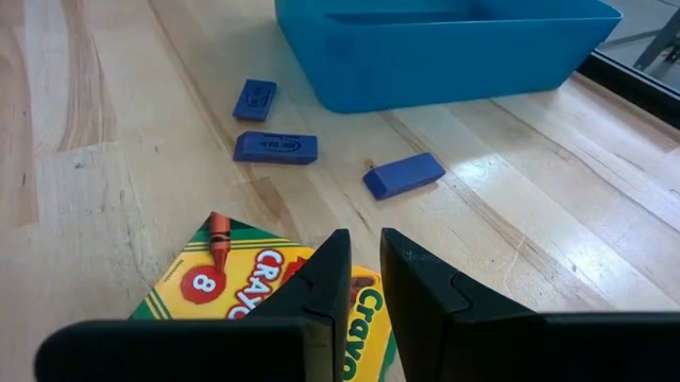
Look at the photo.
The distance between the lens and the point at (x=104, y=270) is 15 centimetres.
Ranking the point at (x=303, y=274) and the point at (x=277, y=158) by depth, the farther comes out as the point at (x=277, y=158).
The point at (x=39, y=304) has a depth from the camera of 14 centimetres.
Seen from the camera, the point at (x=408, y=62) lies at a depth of 23 centimetres.
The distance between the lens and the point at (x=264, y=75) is 27 centimetres.
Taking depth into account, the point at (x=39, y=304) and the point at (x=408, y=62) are 23 centimetres apart.
